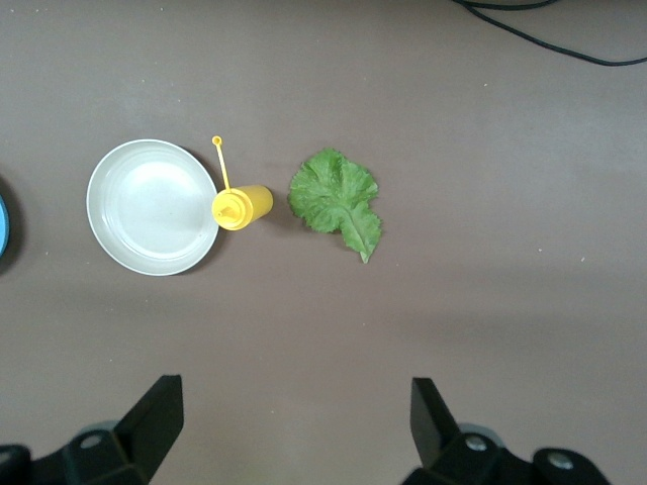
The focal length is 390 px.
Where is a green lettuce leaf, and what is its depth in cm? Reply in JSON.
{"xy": [334, 189], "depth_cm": 56.0}
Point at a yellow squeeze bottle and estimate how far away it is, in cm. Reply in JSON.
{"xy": [237, 206], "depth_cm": 43.0}
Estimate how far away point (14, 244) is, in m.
0.612
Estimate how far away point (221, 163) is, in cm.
42.9
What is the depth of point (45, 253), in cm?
61.2
